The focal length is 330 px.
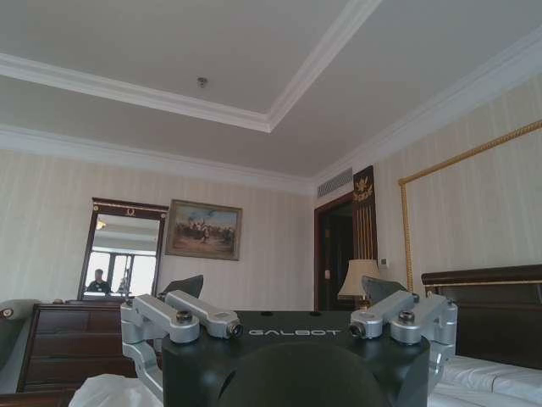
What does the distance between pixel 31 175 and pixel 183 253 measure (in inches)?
64.10

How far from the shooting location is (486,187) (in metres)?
2.103

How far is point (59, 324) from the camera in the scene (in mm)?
2586

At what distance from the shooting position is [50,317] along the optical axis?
8.448 ft

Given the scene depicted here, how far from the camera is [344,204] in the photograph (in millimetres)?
3637

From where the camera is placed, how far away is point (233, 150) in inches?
139.19

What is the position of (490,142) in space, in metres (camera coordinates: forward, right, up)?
(2.102, 1.423, 0.408)

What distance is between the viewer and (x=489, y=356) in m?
1.924

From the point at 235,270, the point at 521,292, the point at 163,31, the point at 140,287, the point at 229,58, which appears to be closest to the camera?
the point at 521,292

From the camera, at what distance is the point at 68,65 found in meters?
2.451

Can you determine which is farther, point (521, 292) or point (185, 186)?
point (185, 186)

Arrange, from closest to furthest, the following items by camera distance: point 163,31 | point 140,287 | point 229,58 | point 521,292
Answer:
1. point 521,292
2. point 163,31
3. point 229,58
4. point 140,287

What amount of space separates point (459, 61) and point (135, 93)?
7.885 ft

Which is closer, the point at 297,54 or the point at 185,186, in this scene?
the point at 297,54

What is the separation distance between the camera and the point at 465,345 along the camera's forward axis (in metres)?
2.064

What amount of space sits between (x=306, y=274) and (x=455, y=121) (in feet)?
7.576

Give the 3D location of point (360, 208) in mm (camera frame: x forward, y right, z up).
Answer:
(3273, 911, -14)

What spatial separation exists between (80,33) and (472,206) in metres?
2.815

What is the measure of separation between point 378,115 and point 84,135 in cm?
278.5

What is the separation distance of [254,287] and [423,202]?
2.001 metres

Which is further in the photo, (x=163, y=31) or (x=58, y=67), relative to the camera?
(x=58, y=67)

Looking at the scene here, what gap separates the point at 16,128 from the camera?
10.200 feet

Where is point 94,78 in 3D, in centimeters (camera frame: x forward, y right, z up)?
(257.9, -135.9, 100.6)
